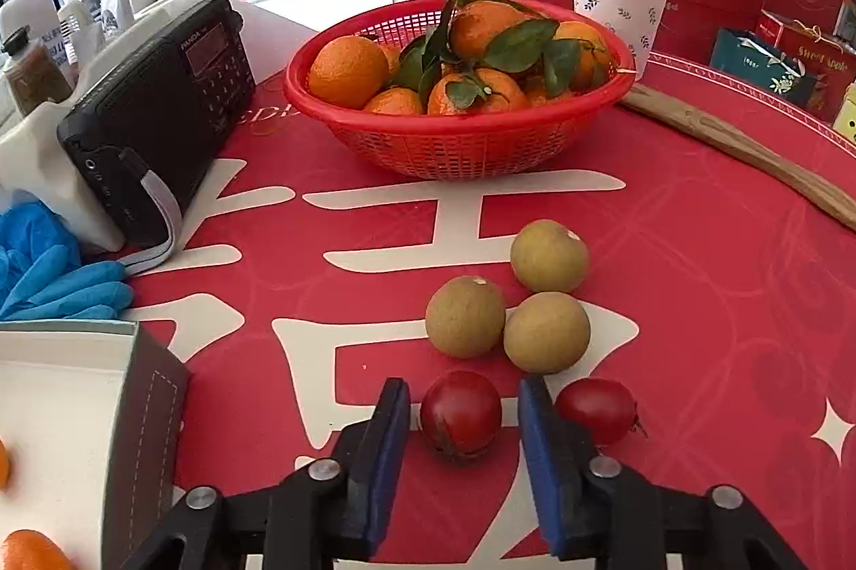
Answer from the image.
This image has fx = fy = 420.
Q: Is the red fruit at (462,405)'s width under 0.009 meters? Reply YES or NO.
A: NO
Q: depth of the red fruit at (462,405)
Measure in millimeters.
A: The red fruit at (462,405) is at a depth of 106 millimeters.
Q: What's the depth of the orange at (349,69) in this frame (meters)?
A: From the viewpoint of this photo, the orange at (349,69) is 0.156 meters away.
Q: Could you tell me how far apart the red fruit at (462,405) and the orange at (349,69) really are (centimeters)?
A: Measured in 3D, the distance from the red fruit at (462,405) to the orange at (349,69) is 14.1 centimeters.
